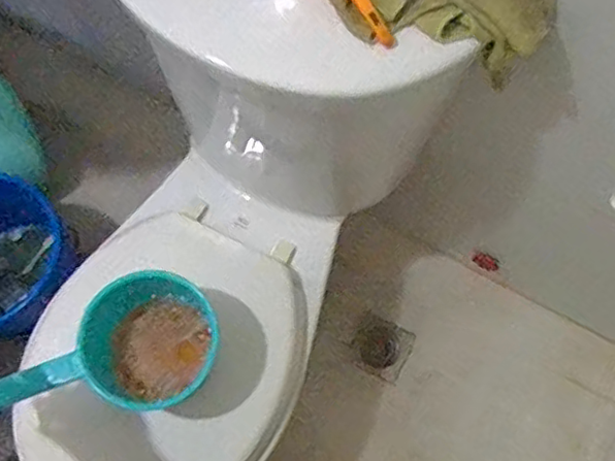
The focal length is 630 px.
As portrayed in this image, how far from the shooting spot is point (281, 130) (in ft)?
2.820

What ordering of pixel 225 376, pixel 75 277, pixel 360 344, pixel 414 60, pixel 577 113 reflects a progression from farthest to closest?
pixel 360 344 > pixel 577 113 > pixel 75 277 > pixel 225 376 > pixel 414 60

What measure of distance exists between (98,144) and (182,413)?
706mm

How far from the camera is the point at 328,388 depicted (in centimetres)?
116.6

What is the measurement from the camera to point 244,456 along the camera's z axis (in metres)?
0.768

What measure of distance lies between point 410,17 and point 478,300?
73.4cm

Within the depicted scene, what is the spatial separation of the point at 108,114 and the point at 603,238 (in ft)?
3.115

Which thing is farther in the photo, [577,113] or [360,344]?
[360,344]

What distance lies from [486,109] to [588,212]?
246 mm

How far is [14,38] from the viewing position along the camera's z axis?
3.675ft

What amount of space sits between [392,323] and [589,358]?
1.131 ft

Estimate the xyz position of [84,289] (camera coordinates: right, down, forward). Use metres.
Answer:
(-0.301, 0.079, 0.846)

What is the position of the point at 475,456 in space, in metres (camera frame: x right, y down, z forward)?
(0.298, 0.403, 1.128)

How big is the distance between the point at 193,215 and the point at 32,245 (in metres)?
0.482

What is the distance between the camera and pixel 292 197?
89.2cm

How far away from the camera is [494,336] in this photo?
1.142m

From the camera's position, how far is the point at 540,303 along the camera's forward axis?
3.706 feet

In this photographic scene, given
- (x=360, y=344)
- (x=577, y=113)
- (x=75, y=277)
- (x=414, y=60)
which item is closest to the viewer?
(x=414, y=60)

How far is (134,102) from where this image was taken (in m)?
1.268

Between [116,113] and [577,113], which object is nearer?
[577,113]

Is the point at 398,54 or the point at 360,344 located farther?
the point at 360,344

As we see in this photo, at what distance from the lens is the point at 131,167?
4.291ft

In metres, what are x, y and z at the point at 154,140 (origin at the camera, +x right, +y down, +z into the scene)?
(-0.316, -0.185, 1.306)
